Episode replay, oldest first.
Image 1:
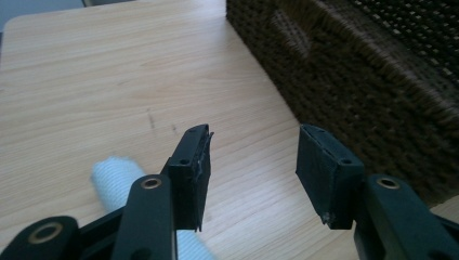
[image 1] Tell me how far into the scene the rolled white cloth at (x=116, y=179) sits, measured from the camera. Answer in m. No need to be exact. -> About 0.18 metres.
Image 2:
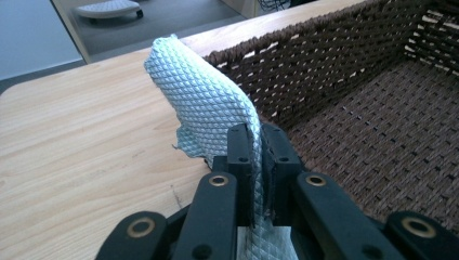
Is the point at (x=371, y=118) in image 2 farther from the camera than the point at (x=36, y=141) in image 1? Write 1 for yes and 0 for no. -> 1
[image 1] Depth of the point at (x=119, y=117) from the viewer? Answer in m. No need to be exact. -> About 0.26 metres.
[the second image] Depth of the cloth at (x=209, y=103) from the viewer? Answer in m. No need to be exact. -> About 0.11 metres.
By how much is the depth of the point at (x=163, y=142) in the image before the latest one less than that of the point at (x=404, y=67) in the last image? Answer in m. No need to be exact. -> 0.11 metres.
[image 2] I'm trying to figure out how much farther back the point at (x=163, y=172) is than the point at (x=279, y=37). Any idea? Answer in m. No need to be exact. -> About 0.04 metres.
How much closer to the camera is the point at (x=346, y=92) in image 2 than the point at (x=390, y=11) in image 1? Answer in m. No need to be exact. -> 0.05 metres.
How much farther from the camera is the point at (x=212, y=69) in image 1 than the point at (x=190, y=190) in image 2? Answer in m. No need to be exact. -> 0.08 metres.
